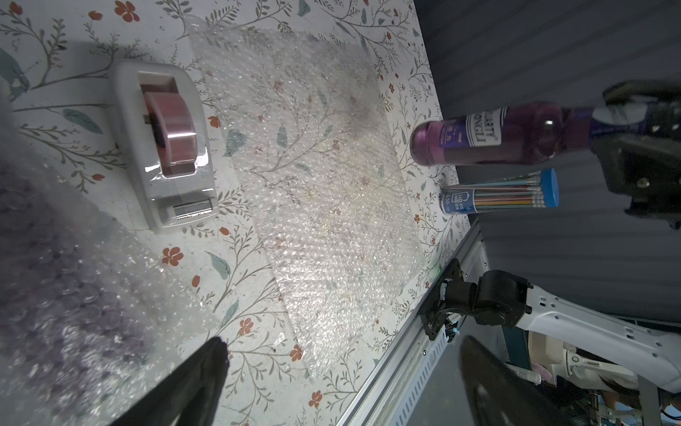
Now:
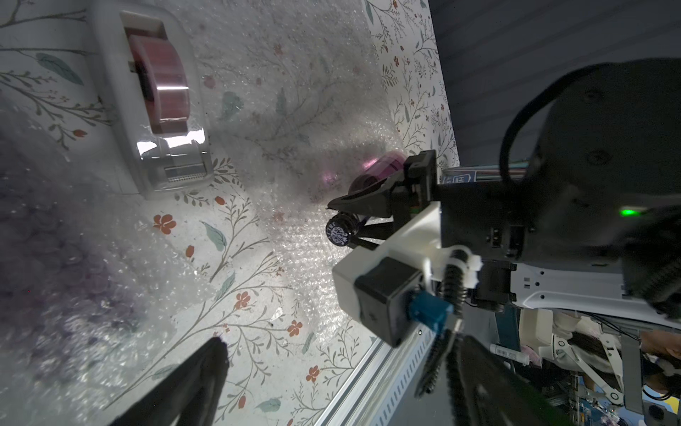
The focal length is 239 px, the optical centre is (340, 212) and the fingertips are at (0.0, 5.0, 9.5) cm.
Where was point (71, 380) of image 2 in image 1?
[85, 413]
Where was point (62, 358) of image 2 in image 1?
[78, 392]
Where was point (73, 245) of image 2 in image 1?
[91, 285]
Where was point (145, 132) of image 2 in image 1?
[156, 174]
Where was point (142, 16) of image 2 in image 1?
[156, 74]
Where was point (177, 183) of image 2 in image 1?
[184, 219]
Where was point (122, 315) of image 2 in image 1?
[133, 349]
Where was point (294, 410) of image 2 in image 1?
out of view
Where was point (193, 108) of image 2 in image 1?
[200, 150]
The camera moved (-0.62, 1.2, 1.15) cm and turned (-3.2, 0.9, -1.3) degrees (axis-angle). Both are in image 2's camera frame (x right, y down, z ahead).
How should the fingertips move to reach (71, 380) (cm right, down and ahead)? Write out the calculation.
In image 1: (85, 413)
Lens distortion: small
Corrected for the turn = (85, 413) rotated by (3.2, -0.9, 1.3) degrees = (84, 389)
Shift in x = 84 - 71 = 13 px
Pixels from centre = 84 - 340 = -256 px
Depth = (focal length * move right - pixels from centre * move ahead) / shift = (239 * (-0.62) - (-256) * 1.15) / 13 = (-148.18 - (-294.4)) / 13 = 146.22 / 13 = 11.2 cm
Right of the camera: about -12.7 cm
Down from the camera: about 7.4 cm
Offset = (right, down, depth) - fingertips = (-12.7, 7.4, 11.2) - (0.0, 5.0, 9.5) = (-12.7, 2.4, 1.7) cm
Would closing now pinch that exact spot? no
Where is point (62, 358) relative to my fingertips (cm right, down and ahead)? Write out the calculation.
In image 1: (78, 392)
Lens distortion: small
Corrected for the turn = (78, 392) rotated by (3.2, -0.9, 1.3) degrees = (76, 369)
Shift in x = 76 - 62 = 14 px
Pixels from centre = 76 - 340 = -264 px
Depth = (focal length * move right - pixels from centre * move ahead) / shift = (239 * (-0.62) - (-264) * 1.15) / 14 = (-148.18 - (-303.6)) / 14 = 155.42 / 14 = 11.1 cm
Right of the camera: about -13.0 cm
Down from the camera: about 6.4 cm
Offset = (right, down, depth) - fingertips = (-13.0, 6.4, 11.1) - (0.0, 5.0, 9.5) = (-13.0, 1.4, 1.6) cm
Would closing now pinch that exact spot? no
